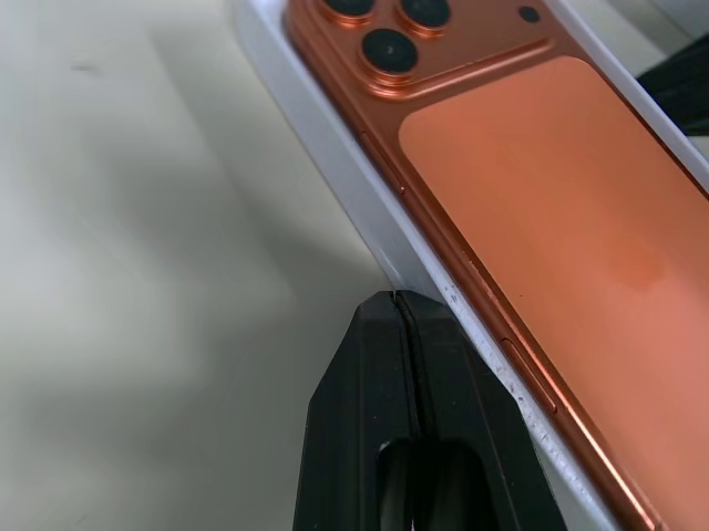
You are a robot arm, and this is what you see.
Estimate how far from the lens the surface at (500, 56) is. (Unit: mm) roughly 109 mm
Estimate how far from the lens the white box at (334, 165) is. (Unit: mm) roughly 107 mm
Estimate how far from the lens the surface at (78, 122) is. (Unit: mm) roughly 110 mm
Estimate how far from the lens the surface at (94, 97) is. (Unit: mm) roughly 114 mm
Estimate how far from the lens the surface at (674, 231) is. (Unit: mm) roughly 103 mm
Estimate how far from the lens the surface at (684, 419) is. (Unit: mm) roughly 86 mm
